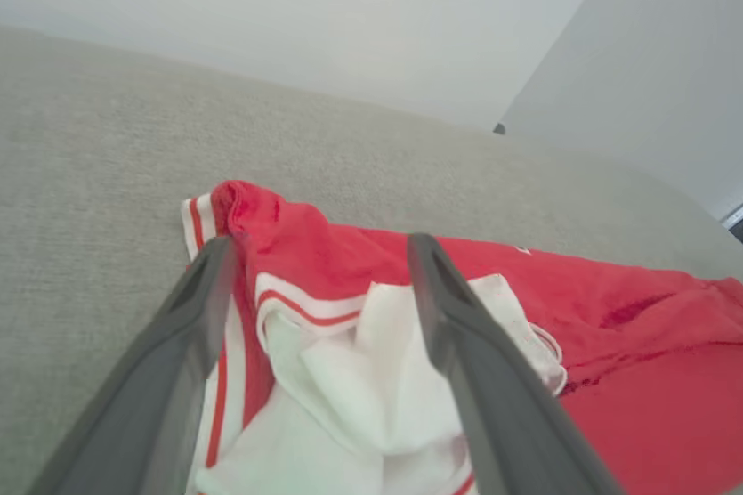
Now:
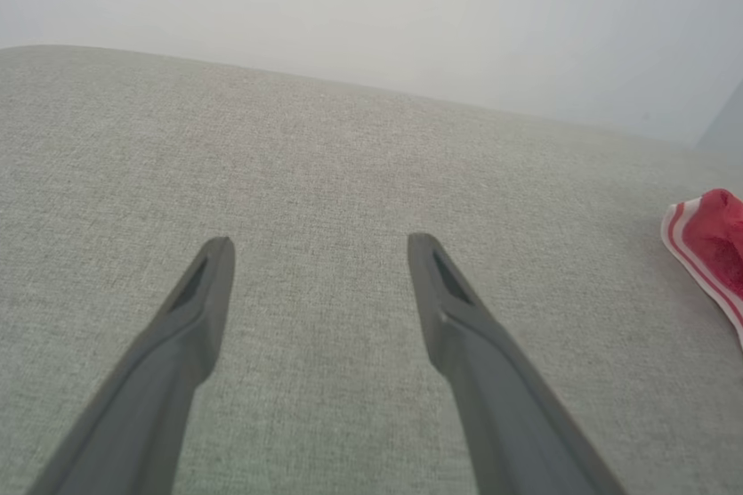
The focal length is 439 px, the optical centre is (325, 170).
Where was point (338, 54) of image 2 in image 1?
[141, 12]
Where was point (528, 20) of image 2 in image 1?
out of view
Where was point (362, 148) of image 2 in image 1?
[123, 159]
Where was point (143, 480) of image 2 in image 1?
on the gripper
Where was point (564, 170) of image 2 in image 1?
[361, 177]
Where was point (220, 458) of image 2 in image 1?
out of view
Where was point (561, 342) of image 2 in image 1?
hidden
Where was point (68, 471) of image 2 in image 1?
on the gripper
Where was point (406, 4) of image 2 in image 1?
out of view
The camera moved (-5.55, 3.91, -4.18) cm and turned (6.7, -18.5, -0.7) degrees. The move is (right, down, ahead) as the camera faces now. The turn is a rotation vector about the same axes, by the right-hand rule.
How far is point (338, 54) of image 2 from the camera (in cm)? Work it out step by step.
In image 1: (141, 12)
Lens distortion: small
With the camera's turn undone = (141, 12) rotated by (-6.7, 18.5, 0.7) degrees = (297, 76)
Disparity in x = 297 - 338 = -41 px
Pixels from centre = 297 - 325 = -28 px
Depth = (focal length × move right - pixels from centre × move ahead) / disparity = (439 × (-5.55) - (-28) × (-4.18)) / (-41) = (-2436.45 - 117.04) / (-41) = -2553.49 / (-41) = 62.3 cm
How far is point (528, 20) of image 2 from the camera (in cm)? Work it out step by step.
In image 1: out of view, so can't triangulate
Depth by eye ≈ 58.0 cm
